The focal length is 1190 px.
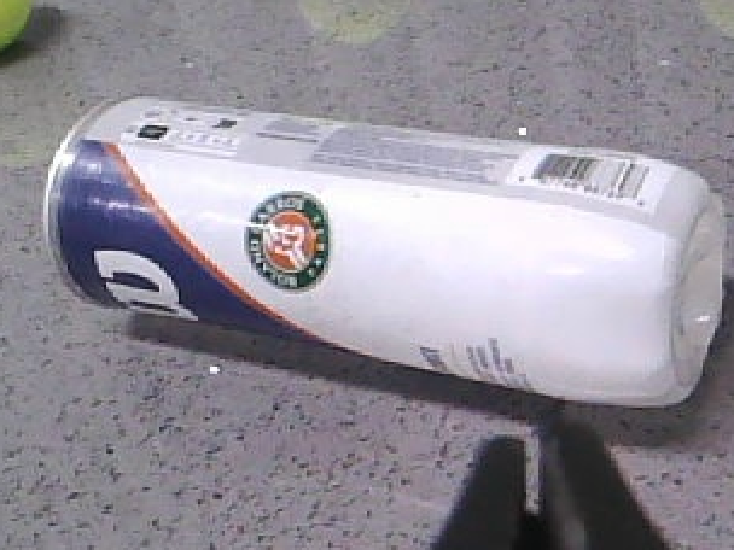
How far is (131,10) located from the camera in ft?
2.093

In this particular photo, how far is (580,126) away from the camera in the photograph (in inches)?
18.60

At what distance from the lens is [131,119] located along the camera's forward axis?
0.395 m

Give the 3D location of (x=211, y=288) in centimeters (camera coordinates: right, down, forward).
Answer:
(-4.6, 0.4, 36.5)

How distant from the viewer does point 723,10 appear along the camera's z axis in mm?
518

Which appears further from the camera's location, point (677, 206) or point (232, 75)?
point (232, 75)

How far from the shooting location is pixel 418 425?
36.9cm

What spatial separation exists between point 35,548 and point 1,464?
0.133 feet

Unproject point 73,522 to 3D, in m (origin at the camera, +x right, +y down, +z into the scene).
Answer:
(-0.085, 0.072, 0.373)

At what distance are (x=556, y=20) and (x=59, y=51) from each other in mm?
251

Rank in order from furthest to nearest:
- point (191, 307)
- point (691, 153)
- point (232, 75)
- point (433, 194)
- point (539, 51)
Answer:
point (232, 75) > point (539, 51) > point (691, 153) > point (191, 307) > point (433, 194)

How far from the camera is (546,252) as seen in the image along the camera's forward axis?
0.311m

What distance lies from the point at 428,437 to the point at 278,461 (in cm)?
4.6

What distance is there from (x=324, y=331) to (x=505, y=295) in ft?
0.205

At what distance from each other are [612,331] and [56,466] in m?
0.186

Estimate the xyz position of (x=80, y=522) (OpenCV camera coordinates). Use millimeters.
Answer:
(-83, 72, 372)

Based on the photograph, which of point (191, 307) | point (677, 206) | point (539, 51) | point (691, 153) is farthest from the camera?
point (539, 51)

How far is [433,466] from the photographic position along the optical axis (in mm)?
356

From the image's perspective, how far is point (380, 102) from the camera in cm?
52.0

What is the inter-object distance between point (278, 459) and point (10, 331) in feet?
0.432

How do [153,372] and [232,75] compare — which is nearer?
[153,372]

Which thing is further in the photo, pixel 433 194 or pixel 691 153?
pixel 691 153

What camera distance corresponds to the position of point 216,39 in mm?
594
